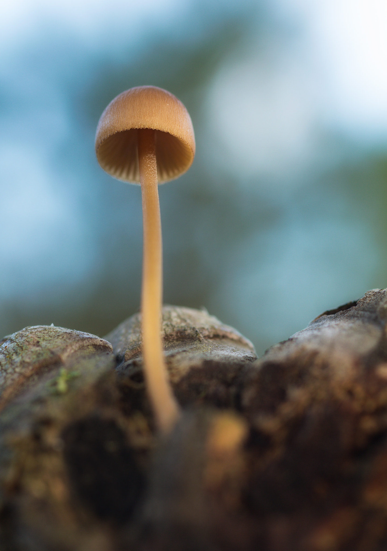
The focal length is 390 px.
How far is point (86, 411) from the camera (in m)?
0.036
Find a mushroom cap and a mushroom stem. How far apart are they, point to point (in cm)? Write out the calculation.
Mushroom cap: at (137, 119), depth ≈ 4.8 cm
Mushroom stem: at (153, 289), depth ≈ 4.3 cm
Difference across the image ≈ 2.1 cm
Depth difference = 4.8 - 4.3 = 0.5 cm
Straight-line distance = √(difference across the image² + depth difference²) = √(2.1² + 0.5²) = 2.2 cm
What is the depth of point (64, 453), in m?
0.034
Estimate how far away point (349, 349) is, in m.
0.038
